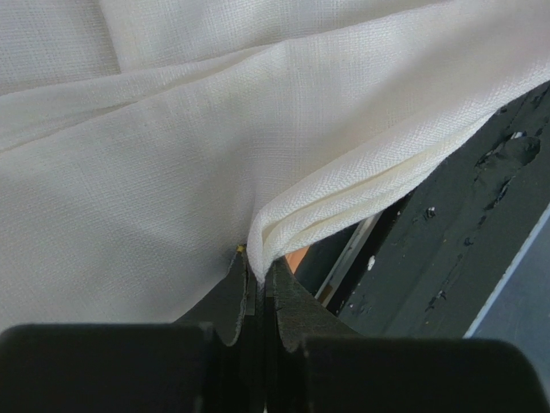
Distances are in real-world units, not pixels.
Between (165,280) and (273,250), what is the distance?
0.157 feet

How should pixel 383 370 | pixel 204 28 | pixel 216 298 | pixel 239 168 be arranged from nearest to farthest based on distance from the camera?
1. pixel 383 370
2. pixel 216 298
3. pixel 204 28
4. pixel 239 168

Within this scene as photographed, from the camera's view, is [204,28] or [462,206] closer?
[204,28]

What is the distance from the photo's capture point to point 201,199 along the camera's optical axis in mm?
135

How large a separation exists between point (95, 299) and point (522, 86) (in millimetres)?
164

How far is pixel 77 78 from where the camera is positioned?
10.5cm

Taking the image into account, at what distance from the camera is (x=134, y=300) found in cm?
13.9

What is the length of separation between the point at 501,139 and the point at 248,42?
160 millimetres

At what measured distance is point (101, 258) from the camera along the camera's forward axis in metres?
0.124

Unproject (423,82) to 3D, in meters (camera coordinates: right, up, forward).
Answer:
(0.055, 0.046, 0.140)

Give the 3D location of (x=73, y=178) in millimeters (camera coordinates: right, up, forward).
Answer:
(-62, 8, 111)

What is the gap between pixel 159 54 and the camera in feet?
0.362

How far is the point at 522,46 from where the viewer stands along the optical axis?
13.4 cm

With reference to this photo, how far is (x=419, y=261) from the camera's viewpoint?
0.210 metres

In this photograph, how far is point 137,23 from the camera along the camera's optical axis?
0.106 m

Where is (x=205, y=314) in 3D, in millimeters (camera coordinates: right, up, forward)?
(-15, -24, 81)

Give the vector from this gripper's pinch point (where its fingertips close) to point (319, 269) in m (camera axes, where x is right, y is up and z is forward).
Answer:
(0.030, -0.014, 0.057)

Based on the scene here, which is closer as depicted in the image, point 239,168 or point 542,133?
point 239,168

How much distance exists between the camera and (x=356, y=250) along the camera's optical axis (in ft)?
0.661

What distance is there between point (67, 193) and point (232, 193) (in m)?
0.055

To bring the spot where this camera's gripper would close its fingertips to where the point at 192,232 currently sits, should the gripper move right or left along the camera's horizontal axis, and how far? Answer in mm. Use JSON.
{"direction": "left", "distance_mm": 26}

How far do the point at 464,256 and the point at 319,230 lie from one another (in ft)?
0.458

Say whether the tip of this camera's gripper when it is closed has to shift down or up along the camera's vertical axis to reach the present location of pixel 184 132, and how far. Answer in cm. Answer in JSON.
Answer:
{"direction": "up", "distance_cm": 4.5}

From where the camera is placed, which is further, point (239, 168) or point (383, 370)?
point (239, 168)

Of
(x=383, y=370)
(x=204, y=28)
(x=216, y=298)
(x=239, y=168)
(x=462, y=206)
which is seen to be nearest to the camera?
(x=383, y=370)

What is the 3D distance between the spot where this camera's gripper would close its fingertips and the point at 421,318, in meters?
0.130

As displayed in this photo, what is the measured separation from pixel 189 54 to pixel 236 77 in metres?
0.016
